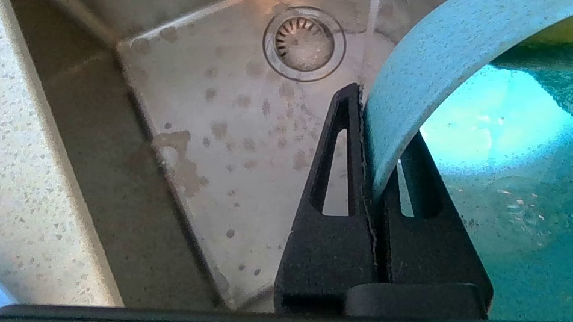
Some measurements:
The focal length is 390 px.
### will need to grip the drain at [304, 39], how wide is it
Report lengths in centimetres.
Just about 11.5 cm.

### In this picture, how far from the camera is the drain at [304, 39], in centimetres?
It's roughly 55.7 cm from the lens.

